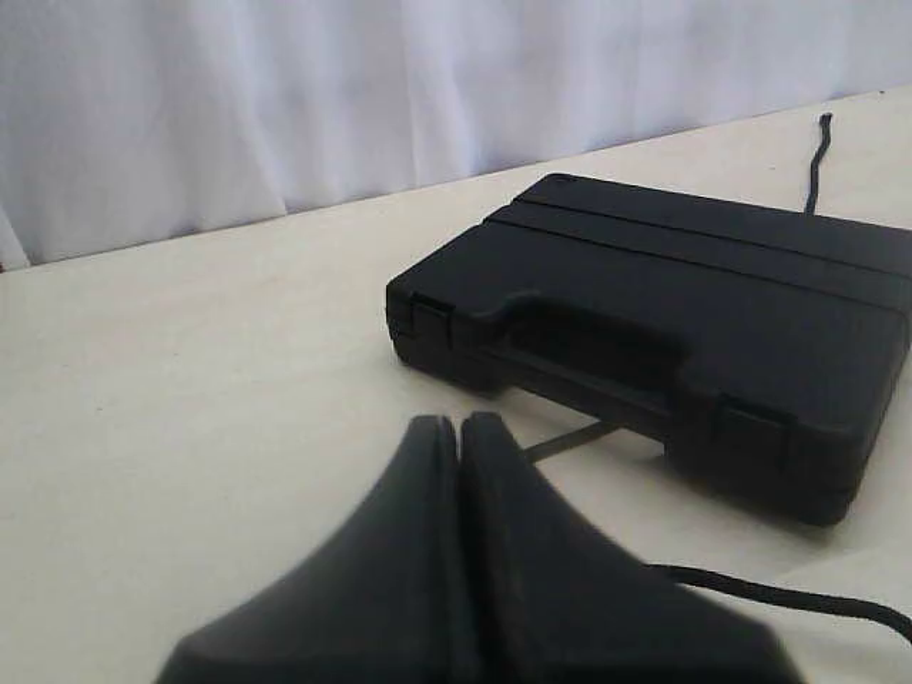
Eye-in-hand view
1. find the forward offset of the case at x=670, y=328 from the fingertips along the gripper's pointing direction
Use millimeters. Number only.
231
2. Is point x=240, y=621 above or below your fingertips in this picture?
Below
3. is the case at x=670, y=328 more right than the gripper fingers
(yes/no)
Yes
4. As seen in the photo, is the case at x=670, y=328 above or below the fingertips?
Above
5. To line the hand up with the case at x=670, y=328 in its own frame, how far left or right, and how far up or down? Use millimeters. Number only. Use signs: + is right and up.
109, -62
